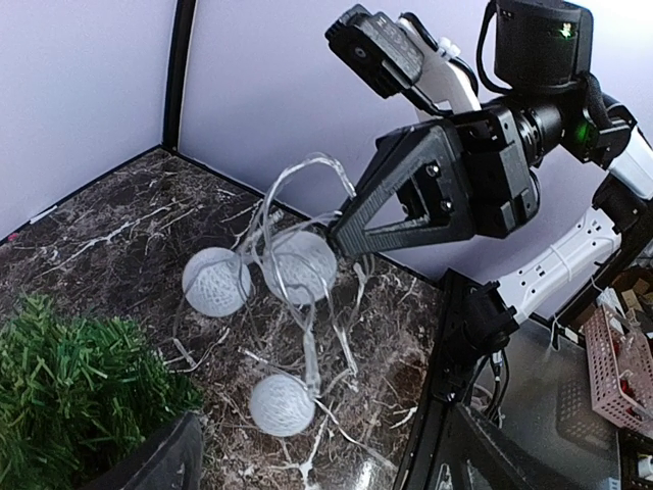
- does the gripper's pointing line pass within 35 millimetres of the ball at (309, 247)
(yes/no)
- yes
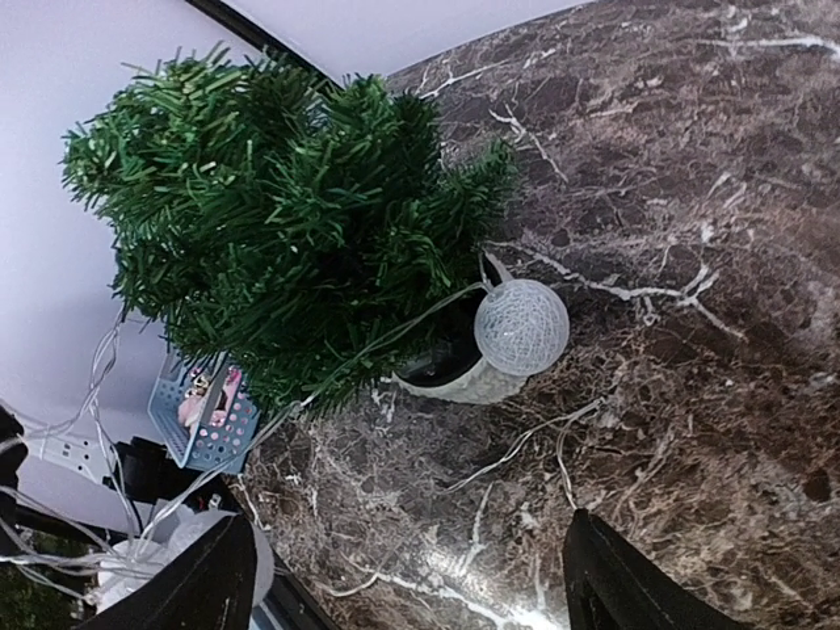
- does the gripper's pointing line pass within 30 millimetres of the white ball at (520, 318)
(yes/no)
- no
